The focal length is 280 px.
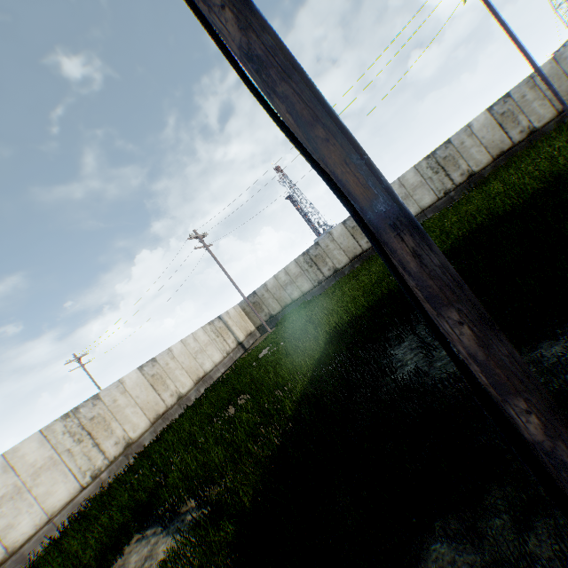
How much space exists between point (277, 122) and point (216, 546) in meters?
5.01

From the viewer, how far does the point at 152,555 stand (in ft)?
17.4

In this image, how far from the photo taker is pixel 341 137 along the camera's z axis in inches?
50.9

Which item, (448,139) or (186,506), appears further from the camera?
(448,139)

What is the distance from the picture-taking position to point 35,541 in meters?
9.62

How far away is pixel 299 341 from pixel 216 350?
10724 millimetres

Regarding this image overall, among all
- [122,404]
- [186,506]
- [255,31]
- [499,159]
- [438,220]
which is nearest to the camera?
[255,31]

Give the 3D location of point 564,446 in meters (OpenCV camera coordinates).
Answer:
(1.27, 0.74, 1.29)

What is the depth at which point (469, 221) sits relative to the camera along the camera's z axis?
10.4 meters

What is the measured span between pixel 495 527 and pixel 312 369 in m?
5.64

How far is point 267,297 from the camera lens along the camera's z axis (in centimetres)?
2556

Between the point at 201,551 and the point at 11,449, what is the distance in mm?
11310

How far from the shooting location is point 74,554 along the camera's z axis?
6.89 metres

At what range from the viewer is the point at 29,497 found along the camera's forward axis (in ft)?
33.2

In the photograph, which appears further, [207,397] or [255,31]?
[207,397]

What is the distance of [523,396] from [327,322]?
997 centimetres

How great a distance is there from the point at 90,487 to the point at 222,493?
10.5 metres

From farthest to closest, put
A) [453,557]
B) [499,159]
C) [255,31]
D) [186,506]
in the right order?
[499,159] → [186,506] → [453,557] → [255,31]

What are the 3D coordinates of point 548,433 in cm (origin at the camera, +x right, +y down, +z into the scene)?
(120, 68, 129)

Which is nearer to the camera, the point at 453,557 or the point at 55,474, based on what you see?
the point at 453,557

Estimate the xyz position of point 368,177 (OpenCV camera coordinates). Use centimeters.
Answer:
(38, -49, 129)

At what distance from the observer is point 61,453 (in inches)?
450

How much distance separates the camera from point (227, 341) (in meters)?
22.8
